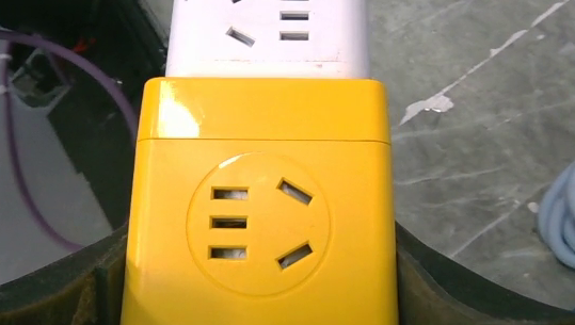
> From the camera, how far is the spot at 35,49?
40.0cm
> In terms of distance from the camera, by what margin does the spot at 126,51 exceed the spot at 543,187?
11.0cm
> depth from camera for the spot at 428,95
28.3cm
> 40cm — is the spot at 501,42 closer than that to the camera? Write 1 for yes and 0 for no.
1
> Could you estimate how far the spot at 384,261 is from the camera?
10.0cm
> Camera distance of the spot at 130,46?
36.6cm
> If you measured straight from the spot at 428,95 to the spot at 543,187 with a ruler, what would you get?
8.3cm
